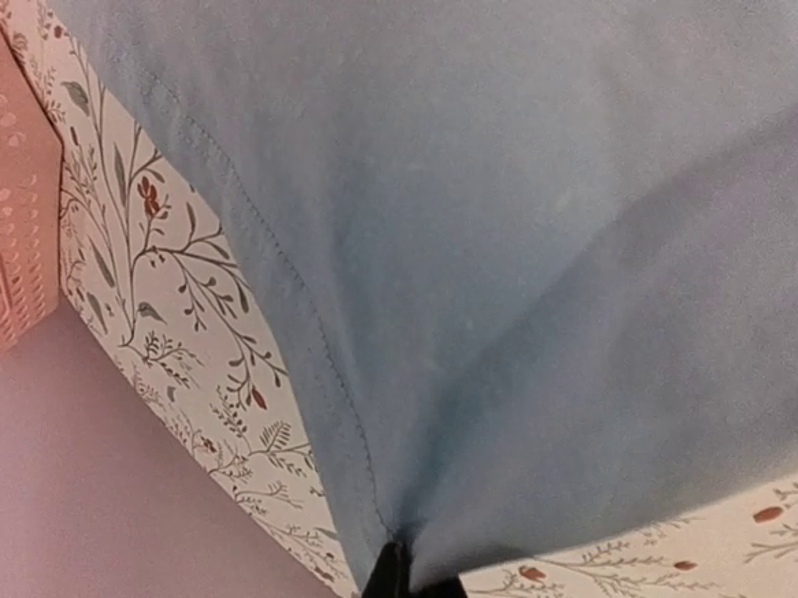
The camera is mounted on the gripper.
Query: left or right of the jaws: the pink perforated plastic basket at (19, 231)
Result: Left.
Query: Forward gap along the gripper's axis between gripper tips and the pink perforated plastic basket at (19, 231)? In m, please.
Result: Roughly 0.127 m.
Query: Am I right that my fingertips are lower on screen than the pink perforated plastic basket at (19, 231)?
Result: Yes.
